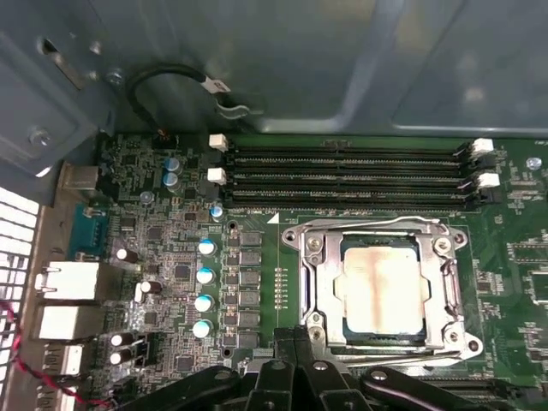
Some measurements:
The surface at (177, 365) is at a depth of 17.1 centimeters.
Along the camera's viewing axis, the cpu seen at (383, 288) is 17.4 centimeters out.
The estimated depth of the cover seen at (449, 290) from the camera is 17.7 centimeters.
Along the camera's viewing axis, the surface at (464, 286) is 18.3 centimeters out.
